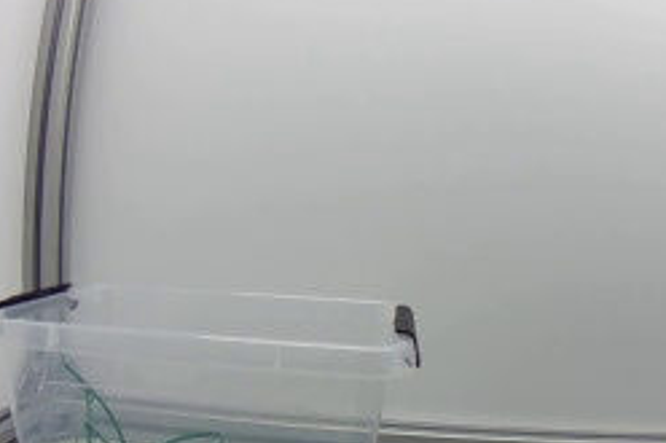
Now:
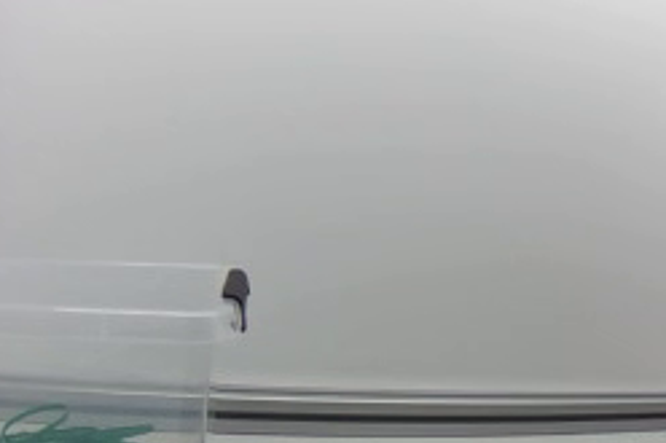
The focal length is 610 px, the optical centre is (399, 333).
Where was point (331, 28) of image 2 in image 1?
[482, 64]
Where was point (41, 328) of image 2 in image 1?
[210, 355]
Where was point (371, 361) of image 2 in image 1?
[524, 398]
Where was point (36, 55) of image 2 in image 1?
[185, 87]
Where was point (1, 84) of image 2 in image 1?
[150, 115]
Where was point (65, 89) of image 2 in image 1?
[217, 122]
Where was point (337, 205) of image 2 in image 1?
[493, 242]
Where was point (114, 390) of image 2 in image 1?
[282, 420]
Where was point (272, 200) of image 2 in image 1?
[429, 235]
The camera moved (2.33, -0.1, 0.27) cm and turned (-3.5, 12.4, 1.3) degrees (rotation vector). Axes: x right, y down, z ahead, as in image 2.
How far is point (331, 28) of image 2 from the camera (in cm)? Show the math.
In image 1: (482, 64)
Lens distortion: too large to triangulate
Estimated depth ~ 56.2 cm
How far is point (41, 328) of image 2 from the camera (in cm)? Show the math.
In image 1: (210, 355)
Lens distortion: too large to triangulate
Estimated depth ~ 28.6 cm
